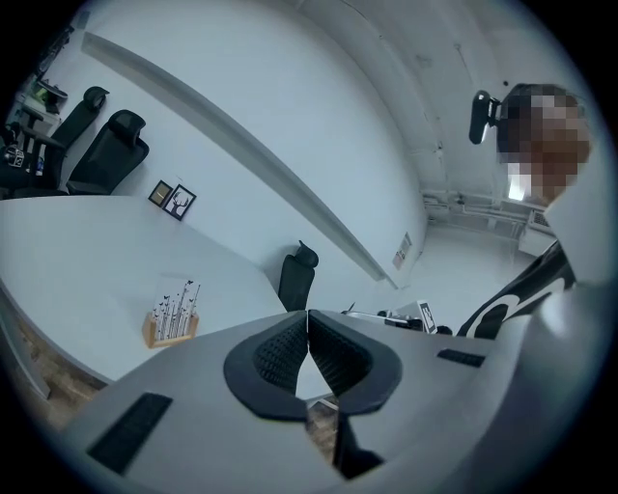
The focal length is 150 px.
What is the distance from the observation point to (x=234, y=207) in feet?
3.082

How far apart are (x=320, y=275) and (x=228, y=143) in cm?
137.7

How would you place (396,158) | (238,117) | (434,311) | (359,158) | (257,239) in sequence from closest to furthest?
(238,117)
(257,239)
(359,158)
(396,158)
(434,311)

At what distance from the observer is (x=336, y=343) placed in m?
0.076

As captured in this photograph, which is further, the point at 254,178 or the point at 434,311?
the point at 434,311

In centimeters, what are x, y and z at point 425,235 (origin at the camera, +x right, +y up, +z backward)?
(233.2, 17.4, -243.9)

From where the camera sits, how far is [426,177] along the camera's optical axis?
1.745m

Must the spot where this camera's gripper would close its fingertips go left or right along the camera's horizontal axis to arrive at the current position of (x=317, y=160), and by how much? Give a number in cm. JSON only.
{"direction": "right", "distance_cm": 6.0}

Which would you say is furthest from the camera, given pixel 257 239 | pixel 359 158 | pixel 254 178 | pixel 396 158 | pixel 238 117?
pixel 396 158

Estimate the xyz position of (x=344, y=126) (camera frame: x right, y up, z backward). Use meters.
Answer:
(0.312, 1.022, -1.038)

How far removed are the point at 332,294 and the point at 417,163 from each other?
2187 millimetres

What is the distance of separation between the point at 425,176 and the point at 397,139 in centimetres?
78.4

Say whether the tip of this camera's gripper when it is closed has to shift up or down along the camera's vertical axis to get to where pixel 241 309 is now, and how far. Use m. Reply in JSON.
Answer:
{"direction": "down", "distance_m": 0.173}

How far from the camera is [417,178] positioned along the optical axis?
1.865 meters

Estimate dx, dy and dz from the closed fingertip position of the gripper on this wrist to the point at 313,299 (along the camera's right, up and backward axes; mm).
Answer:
(47, -538, -1391)

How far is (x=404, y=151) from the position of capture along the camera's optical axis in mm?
1545

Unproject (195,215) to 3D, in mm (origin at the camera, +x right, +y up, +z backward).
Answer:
(-753, 194, -823)

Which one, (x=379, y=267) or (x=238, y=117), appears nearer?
(x=238, y=117)

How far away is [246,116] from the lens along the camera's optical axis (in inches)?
26.98

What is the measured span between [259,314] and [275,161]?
3.097 feet

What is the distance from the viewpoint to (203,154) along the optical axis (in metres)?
0.743

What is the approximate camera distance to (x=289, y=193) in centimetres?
110.6

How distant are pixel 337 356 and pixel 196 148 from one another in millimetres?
1203

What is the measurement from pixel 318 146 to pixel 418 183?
6.406 ft

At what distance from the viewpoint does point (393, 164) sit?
4.837 feet

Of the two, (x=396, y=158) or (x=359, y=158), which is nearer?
(x=359, y=158)

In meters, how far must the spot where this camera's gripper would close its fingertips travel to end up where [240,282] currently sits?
0.644
